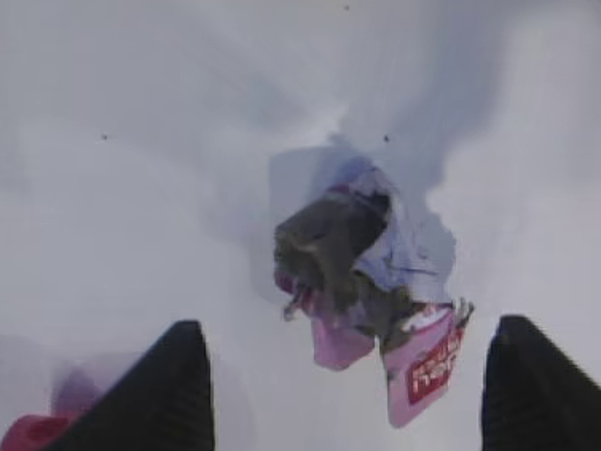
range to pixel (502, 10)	14.5 centimetres
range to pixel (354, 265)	13.6 centimetres
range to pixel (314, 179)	16.0 centimetres
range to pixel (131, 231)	16.6 centimetres
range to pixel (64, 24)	14.8 centimetres
